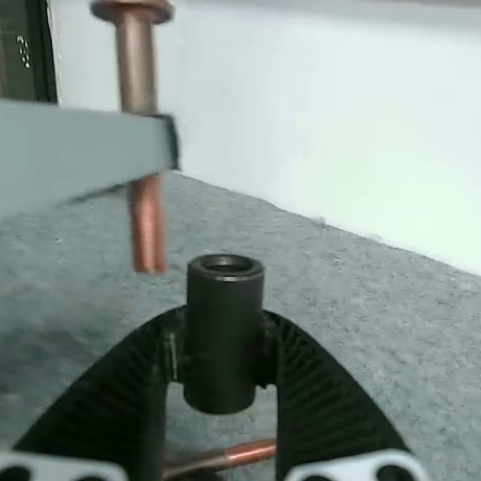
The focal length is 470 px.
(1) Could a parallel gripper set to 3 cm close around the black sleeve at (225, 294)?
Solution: yep
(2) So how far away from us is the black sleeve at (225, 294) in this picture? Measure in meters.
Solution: 0.109
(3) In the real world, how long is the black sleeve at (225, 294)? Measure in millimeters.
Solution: 40
